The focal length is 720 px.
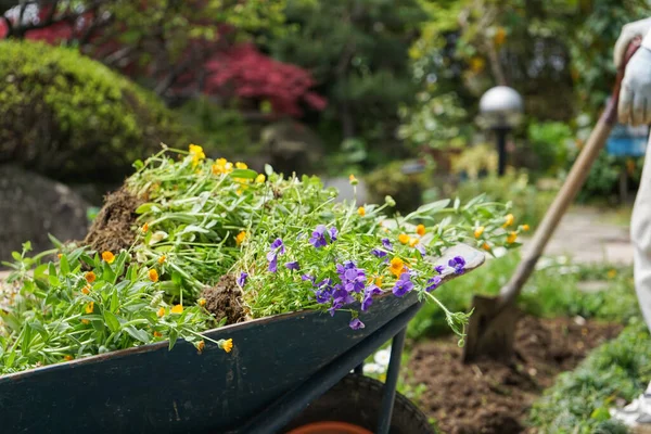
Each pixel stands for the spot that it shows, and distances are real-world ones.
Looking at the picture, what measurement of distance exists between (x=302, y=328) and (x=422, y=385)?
1.41 m

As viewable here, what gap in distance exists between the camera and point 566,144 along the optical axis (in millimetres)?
8977

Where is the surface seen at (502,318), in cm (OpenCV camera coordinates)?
(75, 43, 302)

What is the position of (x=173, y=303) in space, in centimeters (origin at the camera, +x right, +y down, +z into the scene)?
(-35, 20, 163)

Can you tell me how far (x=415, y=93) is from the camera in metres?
11.4

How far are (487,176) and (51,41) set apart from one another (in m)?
4.85

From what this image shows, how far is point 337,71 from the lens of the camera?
1123 cm

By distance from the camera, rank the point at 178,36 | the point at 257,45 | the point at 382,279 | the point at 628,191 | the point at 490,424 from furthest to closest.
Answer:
the point at 257,45, the point at 628,191, the point at 178,36, the point at 490,424, the point at 382,279

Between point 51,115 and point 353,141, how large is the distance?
621 centimetres

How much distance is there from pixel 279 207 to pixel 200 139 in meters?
4.31

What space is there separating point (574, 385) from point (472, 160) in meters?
6.06

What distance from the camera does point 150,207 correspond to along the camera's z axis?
1782 millimetres

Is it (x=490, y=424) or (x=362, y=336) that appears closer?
(x=362, y=336)

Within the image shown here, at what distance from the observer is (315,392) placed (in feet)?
5.11

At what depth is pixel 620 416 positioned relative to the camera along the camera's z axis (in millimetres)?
2354

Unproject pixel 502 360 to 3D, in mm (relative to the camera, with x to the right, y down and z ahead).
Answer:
(747, 605, 3014)

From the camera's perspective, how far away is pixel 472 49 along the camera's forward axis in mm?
9602

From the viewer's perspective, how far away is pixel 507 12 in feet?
26.1

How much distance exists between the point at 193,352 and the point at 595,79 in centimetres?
732

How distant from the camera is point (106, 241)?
69.5 inches

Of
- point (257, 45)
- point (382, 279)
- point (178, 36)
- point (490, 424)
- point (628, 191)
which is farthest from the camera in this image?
point (257, 45)

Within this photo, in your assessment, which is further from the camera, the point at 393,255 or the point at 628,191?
the point at 628,191

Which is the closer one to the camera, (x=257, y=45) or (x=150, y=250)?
(x=150, y=250)
